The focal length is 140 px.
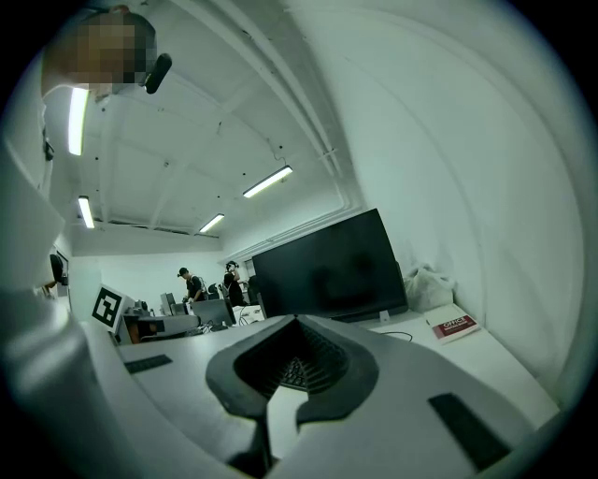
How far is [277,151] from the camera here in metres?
2.37

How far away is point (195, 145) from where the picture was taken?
1.69 meters

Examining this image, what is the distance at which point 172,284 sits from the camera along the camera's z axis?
3015 millimetres

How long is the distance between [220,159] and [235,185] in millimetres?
817

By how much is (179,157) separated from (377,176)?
291.2cm

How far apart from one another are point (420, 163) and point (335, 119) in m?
2.13

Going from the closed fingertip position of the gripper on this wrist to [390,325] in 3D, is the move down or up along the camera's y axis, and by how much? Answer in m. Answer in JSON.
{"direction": "down", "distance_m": 0.281}

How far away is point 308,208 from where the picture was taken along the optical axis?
10.590 ft

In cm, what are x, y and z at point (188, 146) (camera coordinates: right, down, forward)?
(-175.4, -152.0, 163.9)

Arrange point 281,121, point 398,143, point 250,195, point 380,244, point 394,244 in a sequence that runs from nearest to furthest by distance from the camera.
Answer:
point 380,244 < point 398,143 < point 394,244 < point 281,121 < point 250,195

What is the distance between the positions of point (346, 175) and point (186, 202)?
385.0cm

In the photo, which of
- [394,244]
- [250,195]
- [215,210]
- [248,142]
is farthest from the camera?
[215,210]

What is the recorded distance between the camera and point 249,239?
396.7cm

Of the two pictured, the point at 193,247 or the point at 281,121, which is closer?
the point at 281,121

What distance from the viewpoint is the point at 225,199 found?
3261mm

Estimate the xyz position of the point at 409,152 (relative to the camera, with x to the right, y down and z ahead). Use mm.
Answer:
(475, -382, 452)

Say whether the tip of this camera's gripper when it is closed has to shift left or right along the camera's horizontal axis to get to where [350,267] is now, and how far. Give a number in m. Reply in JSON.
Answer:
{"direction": "right", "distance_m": 0.193}

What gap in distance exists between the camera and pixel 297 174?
10.006ft

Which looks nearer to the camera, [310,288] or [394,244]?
[310,288]

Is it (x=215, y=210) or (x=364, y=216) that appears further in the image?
(x=215, y=210)

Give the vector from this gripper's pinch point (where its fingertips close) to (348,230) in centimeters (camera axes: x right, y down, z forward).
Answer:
(18.6, -9.5, 39.0)

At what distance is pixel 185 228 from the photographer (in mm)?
3665

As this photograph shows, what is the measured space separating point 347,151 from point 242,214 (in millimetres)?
3257

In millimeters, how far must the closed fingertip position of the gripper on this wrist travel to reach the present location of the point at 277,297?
550

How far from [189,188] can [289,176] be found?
2.24 metres

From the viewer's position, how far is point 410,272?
0.57 metres

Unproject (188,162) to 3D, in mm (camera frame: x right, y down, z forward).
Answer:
(-1945, -1405, 1910)
